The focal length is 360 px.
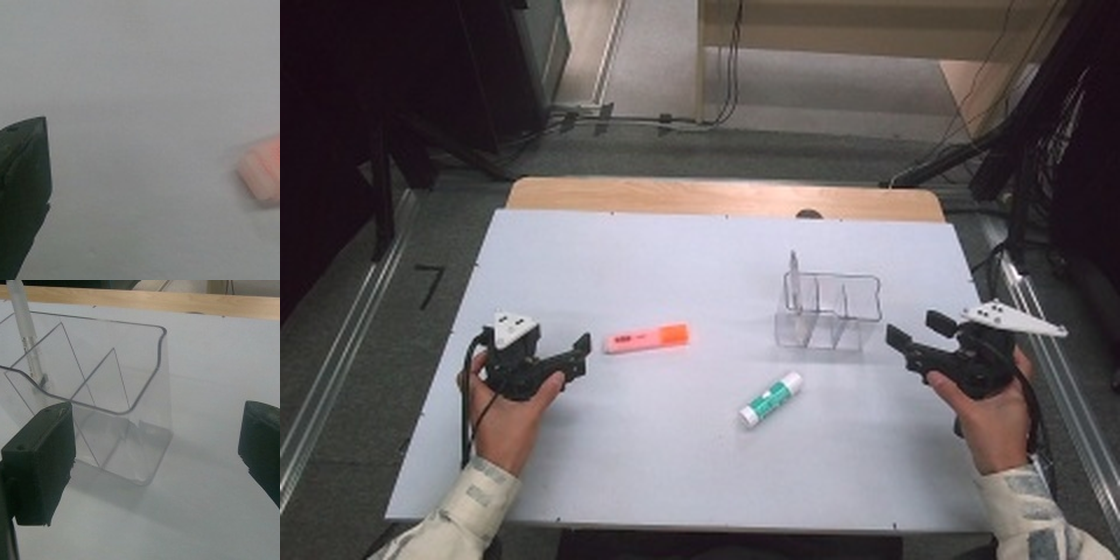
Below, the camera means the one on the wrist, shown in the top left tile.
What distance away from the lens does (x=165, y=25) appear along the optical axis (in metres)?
0.224

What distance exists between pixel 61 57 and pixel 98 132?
0.180 ft

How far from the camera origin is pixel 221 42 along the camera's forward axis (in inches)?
8.69

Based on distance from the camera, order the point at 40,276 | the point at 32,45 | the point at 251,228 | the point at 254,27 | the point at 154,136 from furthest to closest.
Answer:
the point at 254,27, the point at 32,45, the point at 154,136, the point at 251,228, the point at 40,276

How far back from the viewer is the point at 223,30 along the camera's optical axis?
228 mm

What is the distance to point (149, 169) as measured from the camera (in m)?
0.160

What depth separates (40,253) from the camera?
13.3 cm

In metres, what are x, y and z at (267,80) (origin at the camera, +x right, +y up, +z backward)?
(0.074, 0.035, -0.204)

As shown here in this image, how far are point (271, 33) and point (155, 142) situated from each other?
124 millimetres

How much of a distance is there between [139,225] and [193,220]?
0.023m

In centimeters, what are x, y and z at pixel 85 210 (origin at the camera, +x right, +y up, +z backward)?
(-2.2, -2.8, -14.5)

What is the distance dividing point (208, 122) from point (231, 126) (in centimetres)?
1.2

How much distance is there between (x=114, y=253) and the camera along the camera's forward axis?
5.34 inches

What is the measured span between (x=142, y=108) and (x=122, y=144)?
0.082 feet

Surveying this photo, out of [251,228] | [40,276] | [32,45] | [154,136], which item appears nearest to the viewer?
[40,276]

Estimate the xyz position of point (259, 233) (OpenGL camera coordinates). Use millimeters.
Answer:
(49, -38, -148)

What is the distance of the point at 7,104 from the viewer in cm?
17.1

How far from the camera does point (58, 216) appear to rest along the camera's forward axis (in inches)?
5.57

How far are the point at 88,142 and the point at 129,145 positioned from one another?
1.9 centimetres

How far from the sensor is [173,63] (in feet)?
0.664

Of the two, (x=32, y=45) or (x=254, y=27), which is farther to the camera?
(x=254, y=27)

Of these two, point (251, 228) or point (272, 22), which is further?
point (272, 22)

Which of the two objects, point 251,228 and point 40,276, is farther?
point 251,228
